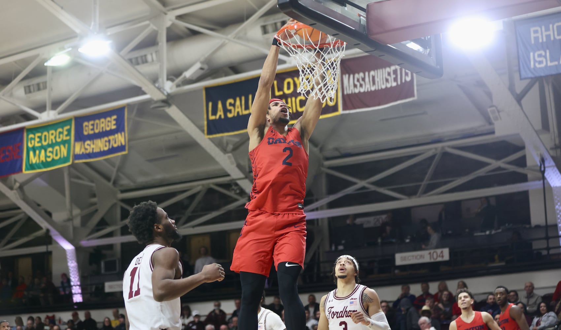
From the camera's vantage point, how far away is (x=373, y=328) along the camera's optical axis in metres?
6.90

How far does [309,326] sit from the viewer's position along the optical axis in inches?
524

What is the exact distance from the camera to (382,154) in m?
18.9

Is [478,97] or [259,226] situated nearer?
[259,226]

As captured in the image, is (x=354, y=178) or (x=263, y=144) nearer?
(x=263, y=144)

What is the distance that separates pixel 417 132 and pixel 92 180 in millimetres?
10192

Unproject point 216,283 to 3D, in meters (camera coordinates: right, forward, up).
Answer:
(-1.76, 18.64, -3.28)

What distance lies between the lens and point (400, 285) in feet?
52.0

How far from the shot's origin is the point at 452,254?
16016 millimetres

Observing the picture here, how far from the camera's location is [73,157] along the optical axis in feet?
48.9

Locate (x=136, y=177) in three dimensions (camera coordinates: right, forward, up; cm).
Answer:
(-461, 2156, -38)

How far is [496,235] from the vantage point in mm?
16047

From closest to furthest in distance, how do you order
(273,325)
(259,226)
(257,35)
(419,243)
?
(259,226), (273,325), (257,35), (419,243)

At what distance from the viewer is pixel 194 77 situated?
48.2ft

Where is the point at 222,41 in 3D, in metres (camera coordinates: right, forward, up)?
(-1.19, 14.00, 2.56)

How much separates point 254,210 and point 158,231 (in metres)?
0.81

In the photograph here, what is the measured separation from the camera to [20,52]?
1600 cm

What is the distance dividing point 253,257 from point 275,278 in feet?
43.6

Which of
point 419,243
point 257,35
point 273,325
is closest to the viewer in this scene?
point 273,325

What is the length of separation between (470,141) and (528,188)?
221cm

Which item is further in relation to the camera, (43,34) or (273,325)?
(43,34)

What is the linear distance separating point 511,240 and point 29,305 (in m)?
13.8

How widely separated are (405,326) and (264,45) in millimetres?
6334
